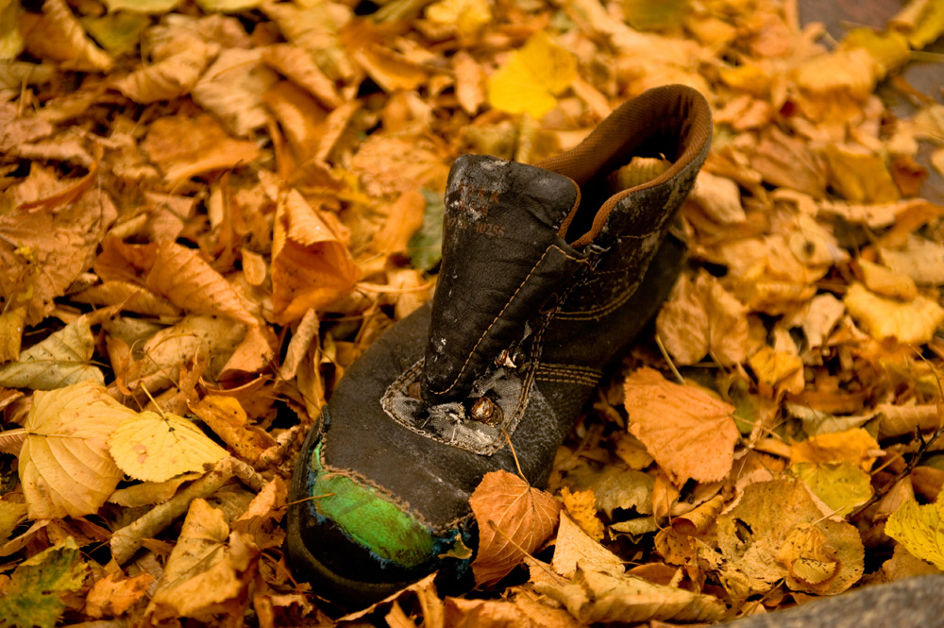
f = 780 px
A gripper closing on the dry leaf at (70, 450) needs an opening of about 6.0 cm.
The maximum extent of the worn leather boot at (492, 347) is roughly 27.0 cm.
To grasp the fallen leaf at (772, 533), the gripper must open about 6.5 cm.
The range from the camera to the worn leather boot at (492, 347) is 33.8 cm.
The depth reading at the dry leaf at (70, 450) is 33.7 cm.
